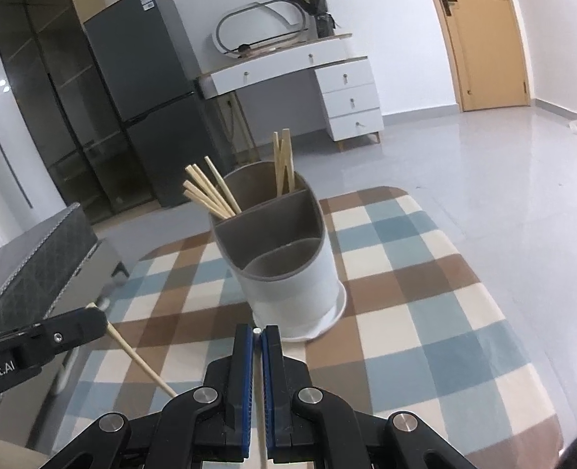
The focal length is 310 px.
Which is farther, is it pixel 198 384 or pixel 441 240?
pixel 441 240

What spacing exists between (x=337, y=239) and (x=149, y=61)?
158.8 cm

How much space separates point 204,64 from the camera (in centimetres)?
188.7

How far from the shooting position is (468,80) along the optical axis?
1.973 metres

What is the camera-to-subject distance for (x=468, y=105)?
2.089 meters

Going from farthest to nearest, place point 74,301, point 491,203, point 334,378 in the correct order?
point 491,203, point 74,301, point 334,378

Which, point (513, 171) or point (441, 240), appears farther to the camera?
point (513, 171)

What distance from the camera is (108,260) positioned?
42.85 inches

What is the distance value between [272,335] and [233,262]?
0.692ft

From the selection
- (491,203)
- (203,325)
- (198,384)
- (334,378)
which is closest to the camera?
(334,378)

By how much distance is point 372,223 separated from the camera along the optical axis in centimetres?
49.4

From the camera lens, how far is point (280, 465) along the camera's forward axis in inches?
8.35

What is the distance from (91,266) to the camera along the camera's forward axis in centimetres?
98.0

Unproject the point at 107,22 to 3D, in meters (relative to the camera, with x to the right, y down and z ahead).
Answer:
(-0.992, -1.265, 1.223)

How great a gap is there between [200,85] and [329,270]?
5.495ft

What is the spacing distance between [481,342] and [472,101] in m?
2.584

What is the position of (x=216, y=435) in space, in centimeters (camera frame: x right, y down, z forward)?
(-1.7, 5.0, 6.3)

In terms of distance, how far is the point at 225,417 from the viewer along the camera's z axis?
0.069m

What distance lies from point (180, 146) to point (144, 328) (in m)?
1.496

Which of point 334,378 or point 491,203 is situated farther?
point 491,203

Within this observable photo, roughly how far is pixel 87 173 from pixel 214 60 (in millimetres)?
1208

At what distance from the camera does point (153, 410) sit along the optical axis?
28.7cm

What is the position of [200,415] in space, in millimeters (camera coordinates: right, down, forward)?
(-22, 46, 66)
